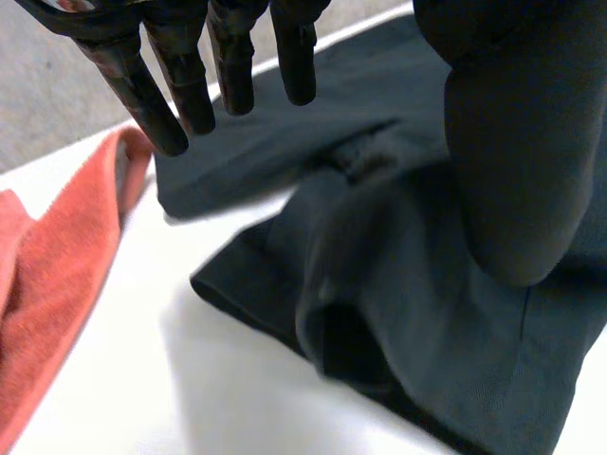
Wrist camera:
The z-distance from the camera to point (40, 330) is 213 mm.
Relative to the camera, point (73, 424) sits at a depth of 173 mm.
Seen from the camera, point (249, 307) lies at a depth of 195 mm.
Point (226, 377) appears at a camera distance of 179 mm.
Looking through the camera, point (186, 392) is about 176 mm away.
